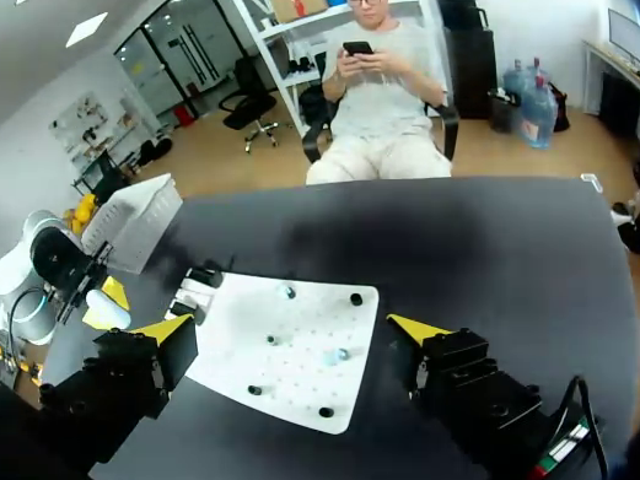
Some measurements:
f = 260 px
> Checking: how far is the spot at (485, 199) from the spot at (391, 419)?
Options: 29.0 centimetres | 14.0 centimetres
29.0 centimetres
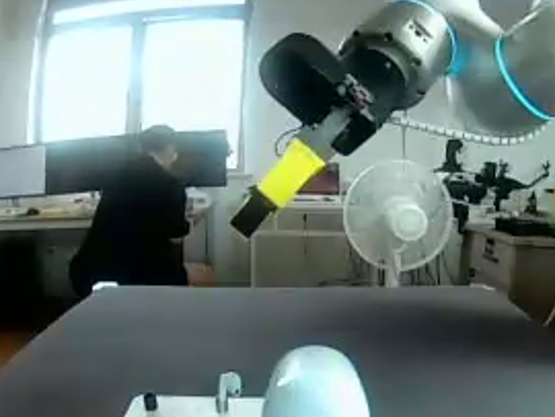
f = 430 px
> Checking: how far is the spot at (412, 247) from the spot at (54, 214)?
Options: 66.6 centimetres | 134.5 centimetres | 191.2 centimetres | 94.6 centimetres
191.2 centimetres
